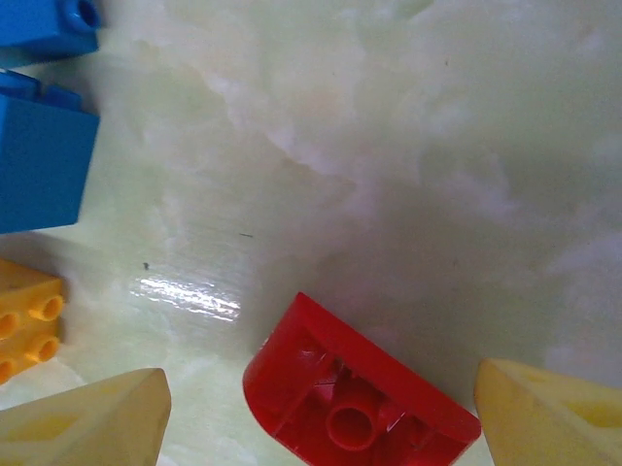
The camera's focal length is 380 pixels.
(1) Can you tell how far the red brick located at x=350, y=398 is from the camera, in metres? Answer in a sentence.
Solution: From the lens, the red brick located at x=350, y=398 is about 0.097 metres away.
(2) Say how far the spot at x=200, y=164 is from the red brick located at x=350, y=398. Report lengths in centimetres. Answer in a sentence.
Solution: Measured point to point, the spot at x=200, y=164 and the red brick located at x=350, y=398 are 8.1 centimetres apart.
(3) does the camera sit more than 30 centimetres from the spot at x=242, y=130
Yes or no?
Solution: No.
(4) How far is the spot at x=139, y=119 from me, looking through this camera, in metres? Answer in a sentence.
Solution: In this image, the depth of the spot at x=139, y=119 is roughly 0.121 metres.
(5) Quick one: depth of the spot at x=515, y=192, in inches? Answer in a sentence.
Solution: The distance between the lens and the spot at x=515, y=192 is 4.0 inches.
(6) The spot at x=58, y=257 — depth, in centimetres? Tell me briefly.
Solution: The depth of the spot at x=58, y=257 is 13.5 centimetres.
